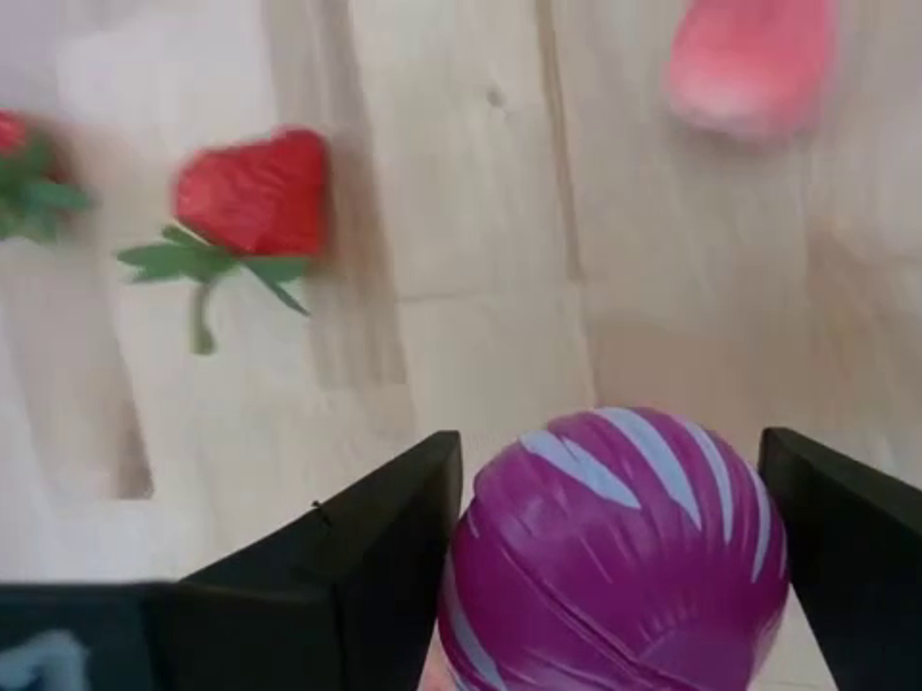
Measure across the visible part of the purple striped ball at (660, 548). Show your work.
Actual span: about 4.5 cm
Endpoints: (452, 548), (786, 548)
Span in pixels = 786 - 452 = 334 px
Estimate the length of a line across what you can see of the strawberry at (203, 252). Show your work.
Actual span: about 4.3 cm
Endpoints: (134, 281), (322, 205)
Span in pixels = sqrt((322 - 134)^2 + (281 - 205)^2) = 203 px
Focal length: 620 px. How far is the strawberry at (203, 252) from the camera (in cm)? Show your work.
Depth = focal length * actual span / span in pixels = 620 * 4.3 / 203 = 13.1 cm
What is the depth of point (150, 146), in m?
0.165
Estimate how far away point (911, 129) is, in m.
0.115
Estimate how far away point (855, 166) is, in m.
0.119
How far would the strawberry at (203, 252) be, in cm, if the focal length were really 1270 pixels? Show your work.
Depth = focal length * actual span / span in pixels = 1270 * 4.3 / 203 = 26.9 cm
